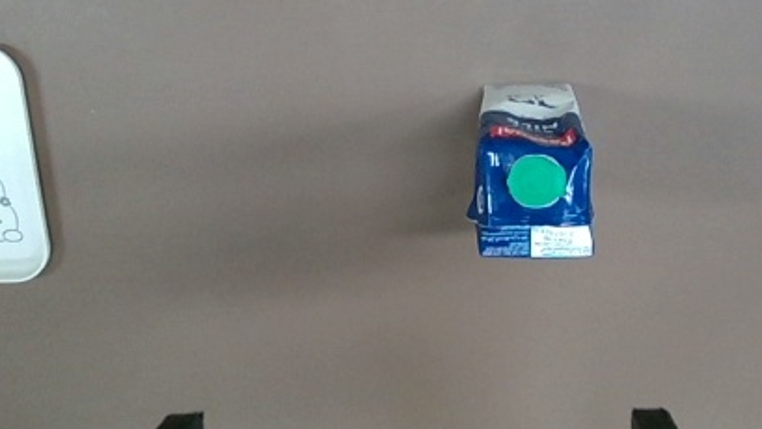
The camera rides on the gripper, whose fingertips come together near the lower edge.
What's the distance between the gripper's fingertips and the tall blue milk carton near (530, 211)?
Around 27.9 cm to the tall blue milk carton near (530, 211).
